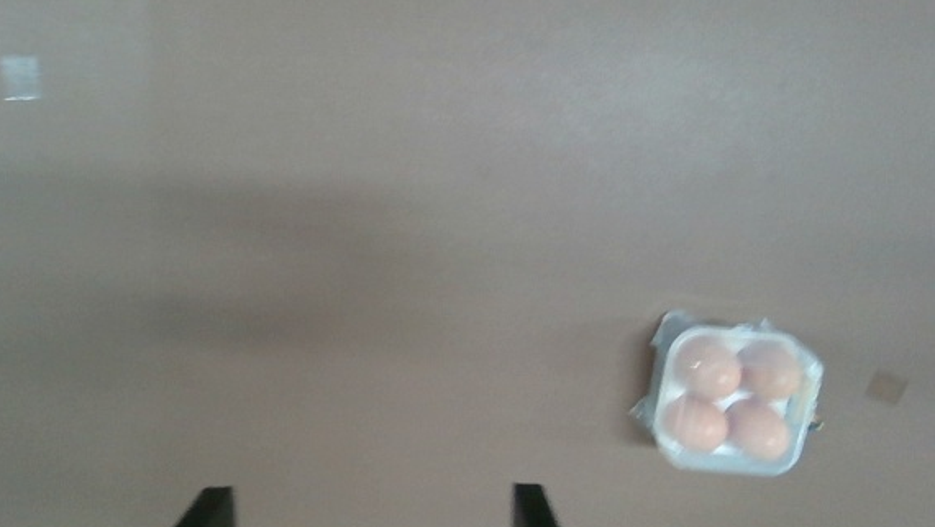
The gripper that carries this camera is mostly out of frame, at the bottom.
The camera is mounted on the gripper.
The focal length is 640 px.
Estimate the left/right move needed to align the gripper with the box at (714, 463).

230 mm to the right.

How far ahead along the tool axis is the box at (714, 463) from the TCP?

~292 mm.

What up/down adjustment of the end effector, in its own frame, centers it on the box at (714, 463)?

106 mm down.

